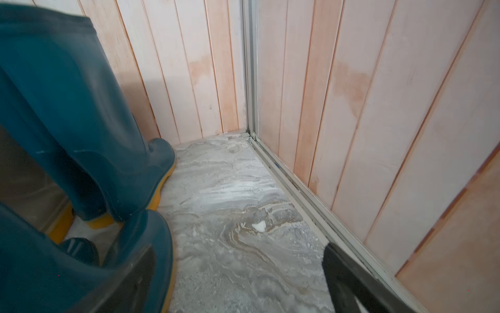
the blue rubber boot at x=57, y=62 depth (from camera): 17.0 centimetres.
